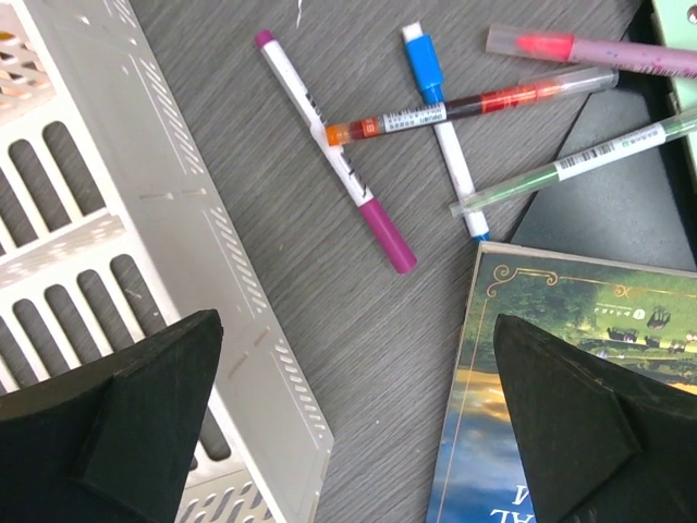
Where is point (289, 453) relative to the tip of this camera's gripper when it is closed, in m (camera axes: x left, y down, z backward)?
(0.030, 0.073, -0.075)

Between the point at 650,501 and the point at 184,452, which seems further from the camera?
the point at 184,452

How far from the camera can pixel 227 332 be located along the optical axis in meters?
0.21

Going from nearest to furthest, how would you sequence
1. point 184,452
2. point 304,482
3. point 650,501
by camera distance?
point 650,501, point 184,452, point 304,482

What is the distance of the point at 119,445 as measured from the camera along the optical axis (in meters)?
0.09

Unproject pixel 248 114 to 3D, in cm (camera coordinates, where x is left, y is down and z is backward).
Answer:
(5.3, -7.8, -25.3)

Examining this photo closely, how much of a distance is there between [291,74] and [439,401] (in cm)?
19.7

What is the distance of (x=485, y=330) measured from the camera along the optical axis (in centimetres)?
23.5

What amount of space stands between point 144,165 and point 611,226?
22.8 cm

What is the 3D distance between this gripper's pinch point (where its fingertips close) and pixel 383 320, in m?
0.12

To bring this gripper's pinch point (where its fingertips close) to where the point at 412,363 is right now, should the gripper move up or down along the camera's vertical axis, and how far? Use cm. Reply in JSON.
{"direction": "down", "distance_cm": 4.0}

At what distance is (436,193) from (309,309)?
0.10m

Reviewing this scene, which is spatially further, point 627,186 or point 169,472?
point 627,186

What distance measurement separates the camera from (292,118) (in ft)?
0.82

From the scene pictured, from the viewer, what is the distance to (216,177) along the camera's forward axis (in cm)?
26.2

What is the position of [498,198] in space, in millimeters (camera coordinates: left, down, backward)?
(-74, -31, -229)

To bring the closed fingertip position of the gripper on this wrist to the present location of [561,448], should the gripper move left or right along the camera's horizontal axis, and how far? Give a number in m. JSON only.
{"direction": "right", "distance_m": 0.044}

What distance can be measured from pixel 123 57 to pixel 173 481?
0.632 feet

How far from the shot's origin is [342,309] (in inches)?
10.56

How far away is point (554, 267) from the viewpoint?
0.22 metres

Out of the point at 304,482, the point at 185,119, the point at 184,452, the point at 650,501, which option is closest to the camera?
the point at 650,501

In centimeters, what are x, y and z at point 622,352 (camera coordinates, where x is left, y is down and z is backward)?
(-13.8, 4.6, -23.1)

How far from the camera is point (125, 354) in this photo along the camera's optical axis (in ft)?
0.35

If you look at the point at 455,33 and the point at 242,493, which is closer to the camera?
the point at 455,33

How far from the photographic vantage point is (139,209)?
0.19 m

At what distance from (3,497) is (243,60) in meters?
0.23

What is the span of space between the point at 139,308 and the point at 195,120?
11.5 cm
